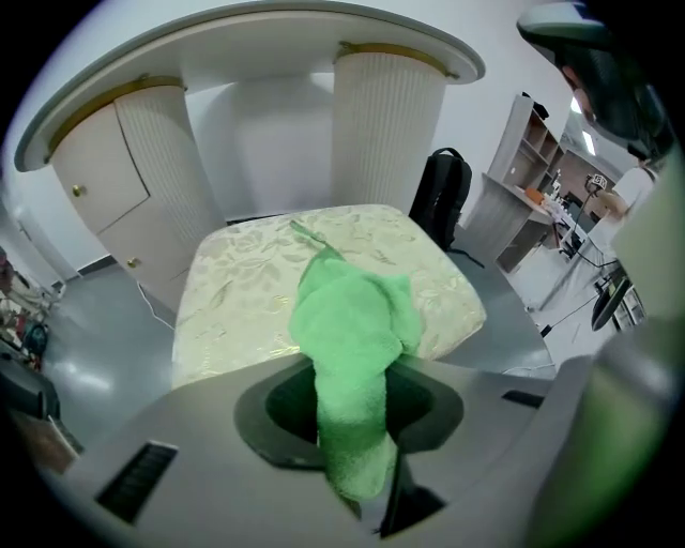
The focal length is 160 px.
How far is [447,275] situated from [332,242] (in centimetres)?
14.0

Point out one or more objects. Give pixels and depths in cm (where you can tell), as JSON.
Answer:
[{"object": "cloth", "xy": [352, 333]}, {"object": "seat", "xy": [241, 284], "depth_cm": 14.4}, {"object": "black backpack", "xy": [437, 193], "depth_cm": 60.1}]

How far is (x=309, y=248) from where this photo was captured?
0.172 m

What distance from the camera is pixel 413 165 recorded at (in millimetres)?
338

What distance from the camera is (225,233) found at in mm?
186

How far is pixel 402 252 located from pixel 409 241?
0.026 m

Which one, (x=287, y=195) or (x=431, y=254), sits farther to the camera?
(x=287, y=195)

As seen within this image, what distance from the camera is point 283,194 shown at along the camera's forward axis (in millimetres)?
718

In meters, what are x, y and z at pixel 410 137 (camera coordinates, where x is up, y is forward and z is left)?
(0.296, 0.277, -0.147)

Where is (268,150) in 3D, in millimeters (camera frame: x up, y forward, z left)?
(515, 546, 315)

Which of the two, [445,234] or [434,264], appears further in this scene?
[445,234]

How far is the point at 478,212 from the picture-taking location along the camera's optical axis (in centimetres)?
91.5

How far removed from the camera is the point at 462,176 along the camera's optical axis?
54.1 centimetres

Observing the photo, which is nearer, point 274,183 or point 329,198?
point 274,183

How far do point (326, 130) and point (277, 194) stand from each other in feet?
1.212

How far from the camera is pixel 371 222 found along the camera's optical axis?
214 millimetres

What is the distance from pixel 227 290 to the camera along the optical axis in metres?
0.140

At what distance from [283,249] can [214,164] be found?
2.489 ft
